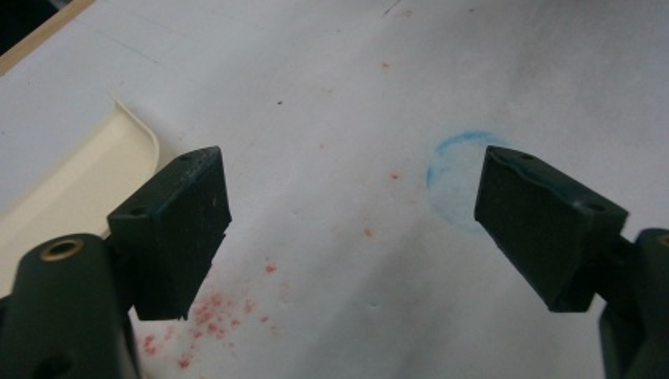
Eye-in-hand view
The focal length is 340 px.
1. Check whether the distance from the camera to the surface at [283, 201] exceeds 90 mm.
yes
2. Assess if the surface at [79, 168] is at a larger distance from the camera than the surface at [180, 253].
yes
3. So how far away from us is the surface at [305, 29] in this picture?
approximately 225 mm
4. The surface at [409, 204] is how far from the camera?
approximately 149 mm
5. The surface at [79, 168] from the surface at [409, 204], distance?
approximately 201 mm
